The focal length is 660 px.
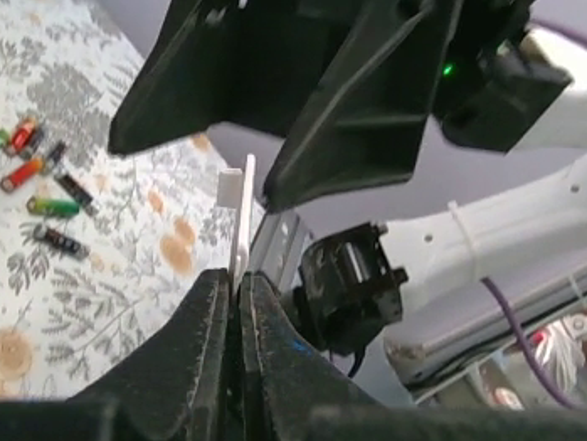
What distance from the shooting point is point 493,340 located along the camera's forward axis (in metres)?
0.86

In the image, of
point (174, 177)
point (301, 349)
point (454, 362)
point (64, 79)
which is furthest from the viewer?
point (454, 362)

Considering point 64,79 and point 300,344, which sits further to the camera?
point 64,79

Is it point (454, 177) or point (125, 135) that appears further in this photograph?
point (454, 177)

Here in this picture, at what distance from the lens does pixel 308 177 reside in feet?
0.68

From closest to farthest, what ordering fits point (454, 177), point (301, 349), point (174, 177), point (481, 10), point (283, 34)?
point (301, 349) < point (283, 34) < point (481, 10) < point (174, 177) < point (454, 177)

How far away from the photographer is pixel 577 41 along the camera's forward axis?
418mm

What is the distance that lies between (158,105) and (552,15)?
62.1 cm

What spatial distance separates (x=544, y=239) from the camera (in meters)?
0.53

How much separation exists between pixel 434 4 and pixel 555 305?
678 millimetres

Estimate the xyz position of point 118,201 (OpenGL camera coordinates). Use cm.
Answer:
(-14.6, 1.6, -54.2)

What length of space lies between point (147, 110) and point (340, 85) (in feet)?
0.21

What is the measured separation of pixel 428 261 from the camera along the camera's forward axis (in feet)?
1.73

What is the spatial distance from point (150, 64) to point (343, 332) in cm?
35.4

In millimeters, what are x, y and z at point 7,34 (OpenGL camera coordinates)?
(-242, 157, -536)

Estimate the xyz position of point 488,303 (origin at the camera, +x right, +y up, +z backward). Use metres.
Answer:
(0.248, -0.106, -0.868)

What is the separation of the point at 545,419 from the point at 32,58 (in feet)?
1.93

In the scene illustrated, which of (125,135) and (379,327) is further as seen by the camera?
(379,327)

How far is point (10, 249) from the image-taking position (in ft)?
1.34

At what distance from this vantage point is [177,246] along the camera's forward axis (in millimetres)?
583

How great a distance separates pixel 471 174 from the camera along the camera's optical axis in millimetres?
806

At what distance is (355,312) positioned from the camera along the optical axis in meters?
0.53
